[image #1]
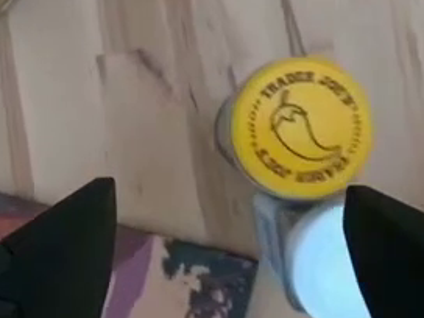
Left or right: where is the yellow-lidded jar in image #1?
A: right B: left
A
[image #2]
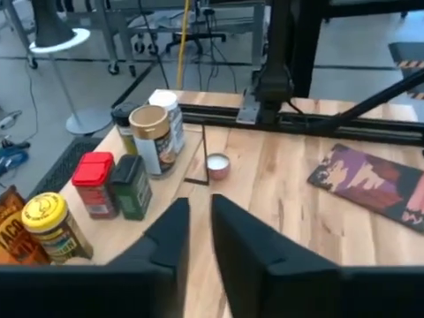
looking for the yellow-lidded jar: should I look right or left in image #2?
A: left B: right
A
